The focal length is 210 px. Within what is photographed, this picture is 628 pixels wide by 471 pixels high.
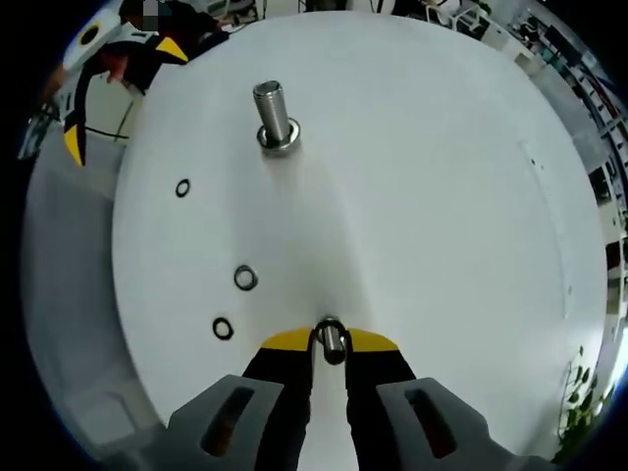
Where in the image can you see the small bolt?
(332, 341)

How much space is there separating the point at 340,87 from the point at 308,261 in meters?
0.189

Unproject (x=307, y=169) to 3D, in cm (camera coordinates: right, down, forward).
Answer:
(-1.1, -5.9, 16.3)

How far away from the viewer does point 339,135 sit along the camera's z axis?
170 millimetres

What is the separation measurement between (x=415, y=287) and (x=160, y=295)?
21.8 centimetres

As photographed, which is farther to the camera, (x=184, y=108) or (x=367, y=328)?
(x=184, y=108)

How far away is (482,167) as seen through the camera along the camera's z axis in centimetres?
16.8

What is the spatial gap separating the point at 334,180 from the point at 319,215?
3.2cm

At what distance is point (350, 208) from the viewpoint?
15.7cm

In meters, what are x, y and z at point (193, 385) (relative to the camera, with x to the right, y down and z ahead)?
(-0.115, 0.129, 0.127)

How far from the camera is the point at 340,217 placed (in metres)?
0.156

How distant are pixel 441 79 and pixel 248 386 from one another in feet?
1.229

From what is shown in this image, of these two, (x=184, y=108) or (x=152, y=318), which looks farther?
(x=184, y=108)

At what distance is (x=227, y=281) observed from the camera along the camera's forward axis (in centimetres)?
14.6

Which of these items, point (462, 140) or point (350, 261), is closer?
point (350, 261)

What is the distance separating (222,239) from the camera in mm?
152

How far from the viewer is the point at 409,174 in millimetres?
164

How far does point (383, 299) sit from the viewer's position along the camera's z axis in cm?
14.4
